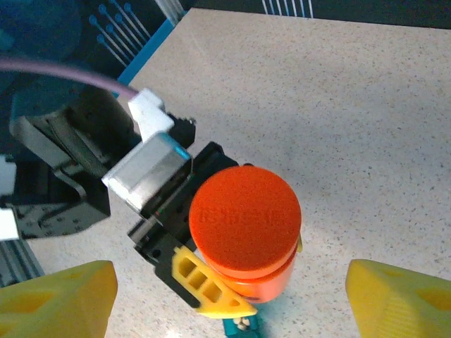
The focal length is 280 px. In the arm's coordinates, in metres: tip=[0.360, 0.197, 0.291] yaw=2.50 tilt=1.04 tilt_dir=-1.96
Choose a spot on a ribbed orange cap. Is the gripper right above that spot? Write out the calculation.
Ribbed orange cap: pixel (244, 211)
Spot straight below the gripper: (256, 285)
Error right in the image: about 0.000 m
Error up in the image: about 0.029 m
Image right, in the arm's axes = (cos(yaw), sin(yaw)) = (cos(2.50), sin(2.50)) = (-0.801, 0.598)
Image up, in the arm's axes = (-sin(yaw), cos(yaw)) = (-0.598, -0.801)
Move = error right * image right + error up * image up = 0.000 * (-0.801, 0.598) + 0.029 * (-0.598, -0.801) = (-0.017, -0.023) m
New position = tip + move = (0.360, 0.197) + (-0.017, -0.023) = (0.343, 0.174) m
Length of the move = sqrt((-0.017)^2 + (-0.023)^2) = 0.029 m
Lined up (within 0.02 m)? 0.029 >= 0.02, so no
